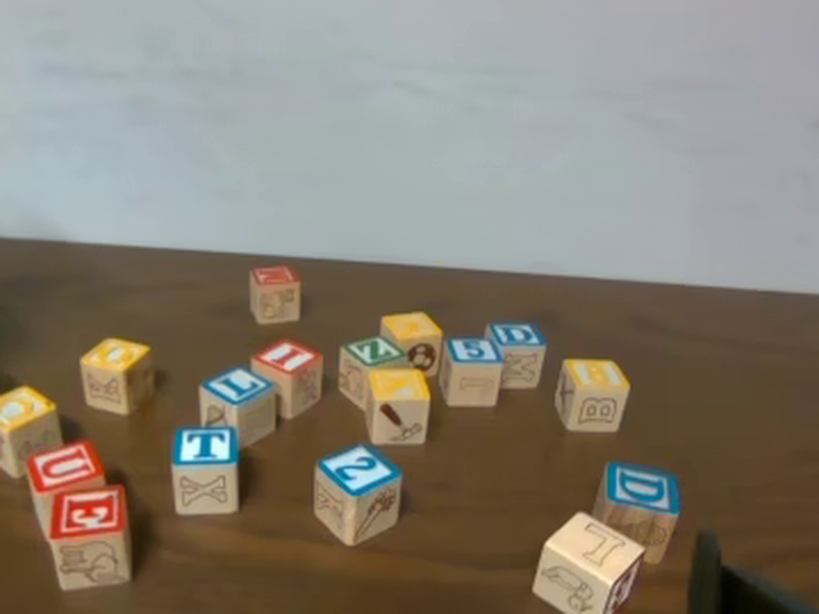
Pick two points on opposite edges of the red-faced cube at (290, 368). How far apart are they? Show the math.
Physical span ~ 4.0 cm
Edges: (275, 345), (313, 404)
Apparent span = sqrt((313 - 275)**2 + (404 - 345)**2) = 70 px
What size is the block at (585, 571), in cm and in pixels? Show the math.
Physical span ~ 4.0 cm
Edges: (560, 611), (612, 530)
Apparent span = sqrt((612 - 560)**2 + (611 - 530)**2) = 96 px
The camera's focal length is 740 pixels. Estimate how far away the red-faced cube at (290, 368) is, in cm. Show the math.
Distance = focal length * physical span / apparent span = 740 * 4.0 / 70 = 42.3 cm
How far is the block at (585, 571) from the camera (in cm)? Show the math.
Distance = focal length * physical span / apparent span = 740 * 4.0 / 96 = 30.8 cm
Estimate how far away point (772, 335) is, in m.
0.53
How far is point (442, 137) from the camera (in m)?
0.56
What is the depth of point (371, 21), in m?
0.53
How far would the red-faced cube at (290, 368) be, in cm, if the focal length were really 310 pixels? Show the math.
Distance = focal length * physical span / apparent span = 310 * 4.0 / 70 = 17.7 cm
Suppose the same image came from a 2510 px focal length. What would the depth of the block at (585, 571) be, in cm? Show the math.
Distance = focal length * physical span / apparent span = 2510 * 4.0 / 96 = 104.6 cm
